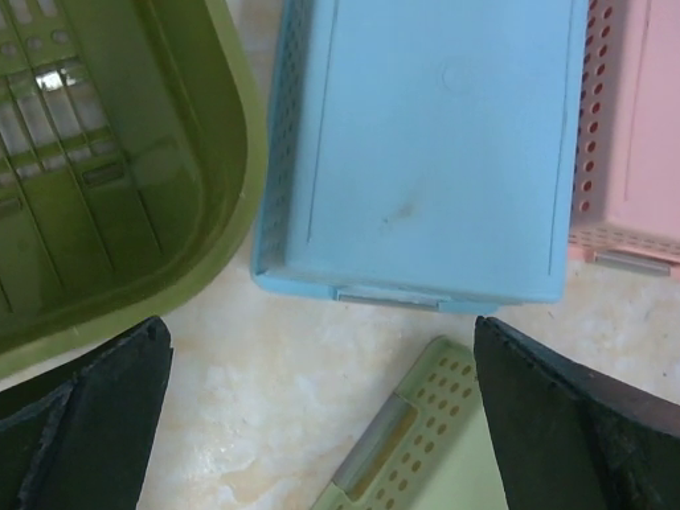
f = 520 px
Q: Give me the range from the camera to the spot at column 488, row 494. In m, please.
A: The camera is separated from the spot at column 488, row 494 by 0.323 m.
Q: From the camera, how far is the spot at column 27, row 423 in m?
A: The range from the camera to the spot at column 27, row 423 is 0.076 m.
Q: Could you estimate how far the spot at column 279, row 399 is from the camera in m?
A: The spot at column 279, row 399 appears at a camera distance of 0.372 m.
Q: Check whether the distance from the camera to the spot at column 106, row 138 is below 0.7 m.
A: yep
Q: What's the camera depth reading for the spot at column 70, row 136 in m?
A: From the lens, the spot at column 70, row 136 is about 0.329 m away.
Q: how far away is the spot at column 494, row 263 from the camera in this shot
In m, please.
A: Relative to the camera, the spot at column 494, row 263 sits at a depth of 0.331 m.
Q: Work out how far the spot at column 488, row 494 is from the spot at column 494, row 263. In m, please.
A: Taking depth into account, the spot at column 488, row 494 and the spot at column 494, row 263 are 0.145 m apart.
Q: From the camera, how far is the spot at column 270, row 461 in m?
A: Looking through the camera, the spot at column 270, row 461 is about 0.369 m away.
